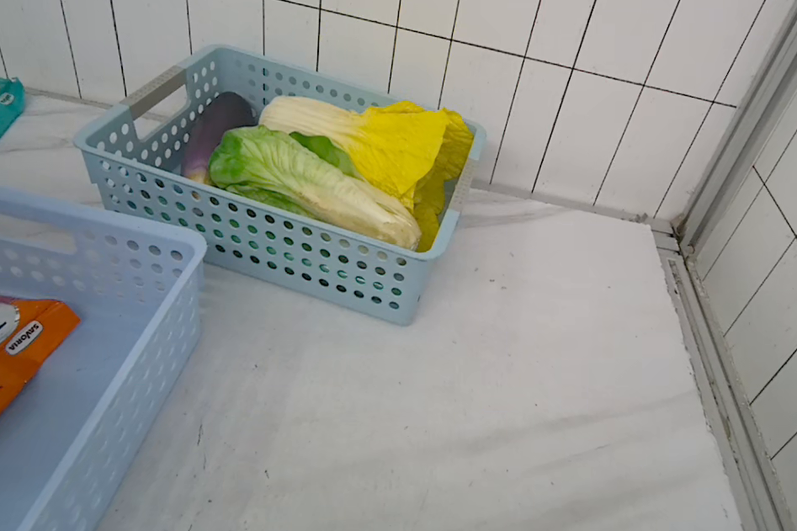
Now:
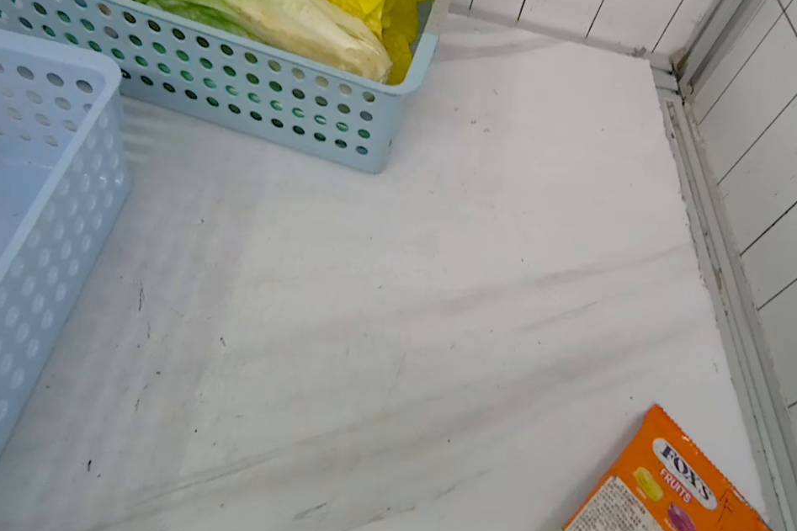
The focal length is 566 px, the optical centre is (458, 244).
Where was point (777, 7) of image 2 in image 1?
[758, 180]
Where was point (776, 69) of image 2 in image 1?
[763, 233]
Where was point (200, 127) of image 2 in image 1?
[259, 286]
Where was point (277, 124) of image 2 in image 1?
[323, 283]
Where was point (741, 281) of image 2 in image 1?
[752, 430]
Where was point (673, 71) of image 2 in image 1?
[674, 233]
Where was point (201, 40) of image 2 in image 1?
[268, 218]
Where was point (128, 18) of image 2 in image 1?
[213, 201]
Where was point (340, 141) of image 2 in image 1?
[376, 298]
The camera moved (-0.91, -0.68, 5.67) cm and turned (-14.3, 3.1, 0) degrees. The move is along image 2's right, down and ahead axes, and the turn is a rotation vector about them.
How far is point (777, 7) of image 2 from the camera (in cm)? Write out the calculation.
Same point in image 1: (758, 180)
Lens distortion: small, but non-square pixels can throw off triangulation
Estimated depth ≈ 51.2 cm
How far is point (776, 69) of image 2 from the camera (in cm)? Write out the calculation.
Same point in image 1: (763, 233)
Lens distortion: small, but non-square pixels can throw off triangulation
Estimated depth ≈ 50.5 cm
